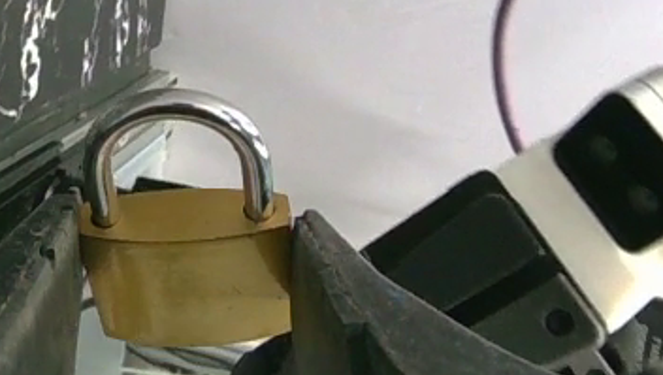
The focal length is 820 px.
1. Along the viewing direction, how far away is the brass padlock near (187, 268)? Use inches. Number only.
5
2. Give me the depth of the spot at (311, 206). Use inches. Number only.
33
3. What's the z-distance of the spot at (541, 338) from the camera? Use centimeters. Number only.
24
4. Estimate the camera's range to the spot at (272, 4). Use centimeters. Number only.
77
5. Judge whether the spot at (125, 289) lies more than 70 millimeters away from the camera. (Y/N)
Y
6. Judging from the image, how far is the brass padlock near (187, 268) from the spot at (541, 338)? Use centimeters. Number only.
14
